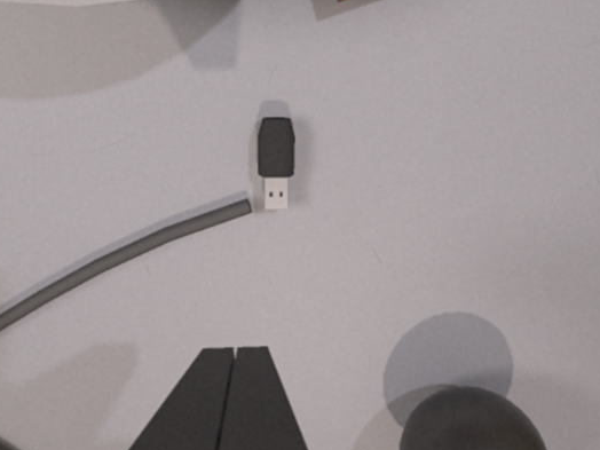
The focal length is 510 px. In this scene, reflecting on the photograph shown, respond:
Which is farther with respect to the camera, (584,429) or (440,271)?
(584,429)

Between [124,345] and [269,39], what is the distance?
133 millimetres

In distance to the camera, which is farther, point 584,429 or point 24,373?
point 584,429

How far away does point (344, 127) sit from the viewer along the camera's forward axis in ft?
0.605

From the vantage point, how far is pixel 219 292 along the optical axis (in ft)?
0.670

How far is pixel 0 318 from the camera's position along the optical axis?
19.6cm

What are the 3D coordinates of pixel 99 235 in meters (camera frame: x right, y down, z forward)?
(-0.075, 0.004, 0.192)

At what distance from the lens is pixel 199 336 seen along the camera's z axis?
21.1cm

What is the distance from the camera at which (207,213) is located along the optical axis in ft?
0.617

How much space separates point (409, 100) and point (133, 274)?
122 millimetres

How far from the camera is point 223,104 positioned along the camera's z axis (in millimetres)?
178

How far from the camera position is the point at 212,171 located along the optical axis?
0.612ft

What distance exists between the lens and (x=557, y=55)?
181 millimetres

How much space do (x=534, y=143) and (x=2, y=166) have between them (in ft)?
0.633

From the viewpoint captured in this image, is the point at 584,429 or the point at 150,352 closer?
the point at 150,352

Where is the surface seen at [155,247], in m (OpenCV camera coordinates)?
(-0.054, 0.008, 0.191)

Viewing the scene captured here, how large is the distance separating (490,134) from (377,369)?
4.23 inches
